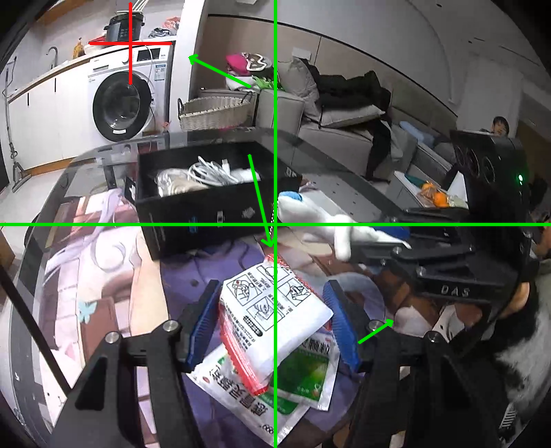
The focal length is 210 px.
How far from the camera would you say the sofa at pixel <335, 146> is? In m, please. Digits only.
1.35
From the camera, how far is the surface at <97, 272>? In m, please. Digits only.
0.16
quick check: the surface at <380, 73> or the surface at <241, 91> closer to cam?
surface at <241, 91>
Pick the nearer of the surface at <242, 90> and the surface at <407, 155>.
surface at <242, 90>
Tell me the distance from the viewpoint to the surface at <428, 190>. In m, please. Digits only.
0.70
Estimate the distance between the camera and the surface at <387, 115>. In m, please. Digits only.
1.45
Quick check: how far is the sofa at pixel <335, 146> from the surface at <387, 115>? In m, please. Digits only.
0.69
